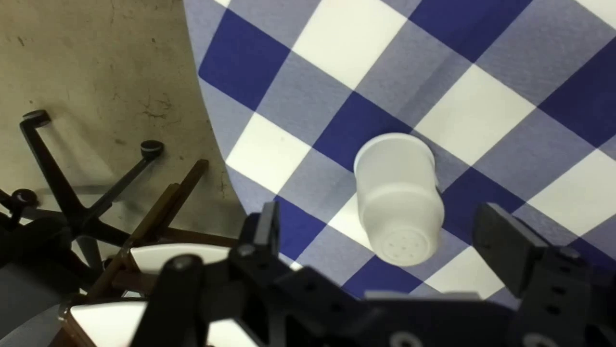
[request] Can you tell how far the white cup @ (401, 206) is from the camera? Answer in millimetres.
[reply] 158 millimetres
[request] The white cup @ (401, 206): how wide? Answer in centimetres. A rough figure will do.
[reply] 4 centimetres
